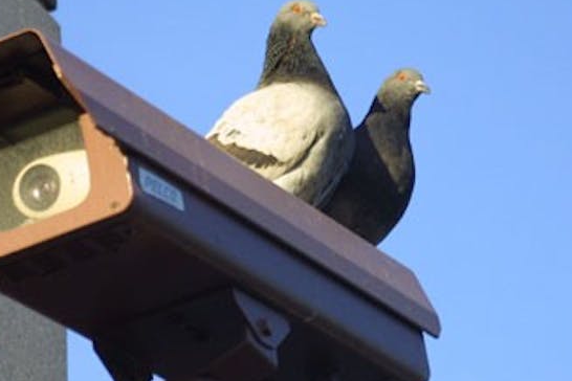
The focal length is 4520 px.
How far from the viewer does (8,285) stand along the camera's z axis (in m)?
6.36

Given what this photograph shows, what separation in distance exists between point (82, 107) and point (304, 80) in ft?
13.2

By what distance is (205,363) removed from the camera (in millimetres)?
6513

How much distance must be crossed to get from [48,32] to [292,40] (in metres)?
1.43

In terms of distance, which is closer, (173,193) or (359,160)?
(173,193)

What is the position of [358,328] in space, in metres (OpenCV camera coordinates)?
(0.11, 0.21, 6.98)

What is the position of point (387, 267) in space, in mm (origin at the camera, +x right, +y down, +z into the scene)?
(164, 125, 7320)

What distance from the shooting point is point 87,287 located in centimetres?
637

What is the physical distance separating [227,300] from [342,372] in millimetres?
634

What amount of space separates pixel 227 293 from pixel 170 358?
0.15 meters

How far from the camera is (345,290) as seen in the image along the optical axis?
7.00m

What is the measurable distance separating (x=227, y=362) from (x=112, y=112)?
492mm

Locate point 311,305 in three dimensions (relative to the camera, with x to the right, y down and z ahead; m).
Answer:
(0.04, 0.17, 6.75)

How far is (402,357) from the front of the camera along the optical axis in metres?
7.18

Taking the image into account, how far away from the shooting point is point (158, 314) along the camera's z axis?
258 inches

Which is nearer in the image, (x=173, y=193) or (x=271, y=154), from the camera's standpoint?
(x=173, y=193)

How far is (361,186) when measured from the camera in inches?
382

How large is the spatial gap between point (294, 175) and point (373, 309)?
2.05 meters

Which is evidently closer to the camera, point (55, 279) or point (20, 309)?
point (55, 279)

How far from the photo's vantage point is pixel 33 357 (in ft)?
35.2

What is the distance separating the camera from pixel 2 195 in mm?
6379
